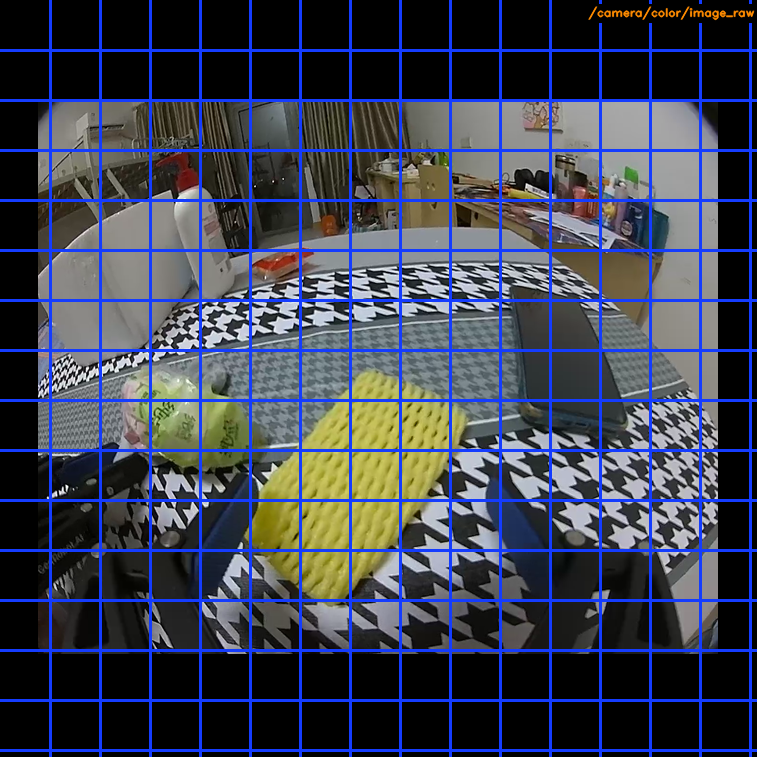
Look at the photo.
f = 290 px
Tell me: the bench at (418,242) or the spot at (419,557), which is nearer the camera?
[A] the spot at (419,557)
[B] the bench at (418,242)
[A] the spot at (419,557)
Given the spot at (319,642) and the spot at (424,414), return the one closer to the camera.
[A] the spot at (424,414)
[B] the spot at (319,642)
[B] the spot at (319,642)
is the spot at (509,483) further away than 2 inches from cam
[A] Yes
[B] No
[A] Yes
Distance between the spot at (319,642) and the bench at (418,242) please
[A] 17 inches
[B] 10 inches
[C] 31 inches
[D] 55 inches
[A] 17 inches
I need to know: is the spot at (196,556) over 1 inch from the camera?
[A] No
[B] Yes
[B] Yes
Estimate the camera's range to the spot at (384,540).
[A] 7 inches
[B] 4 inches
[B] 4 inches
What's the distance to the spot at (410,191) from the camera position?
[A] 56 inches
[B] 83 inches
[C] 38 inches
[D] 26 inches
[A] 56 inches
